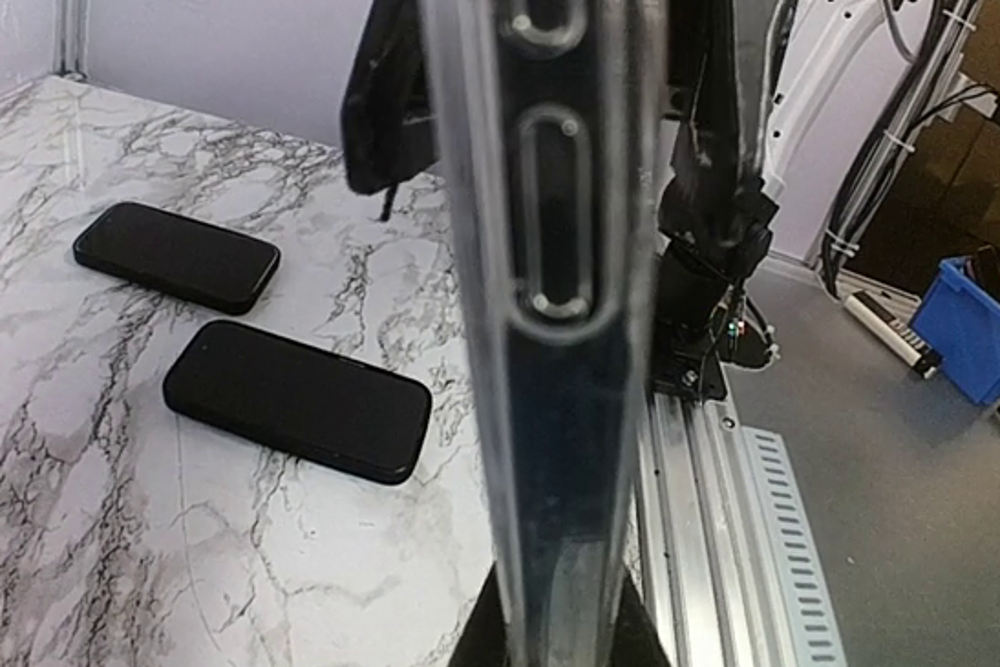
Prompt: How far are the tips of the gripper jaws from the phone at column 335, row 412? A rough figure will do. Spell it out.
Response: twenty-six centimetres

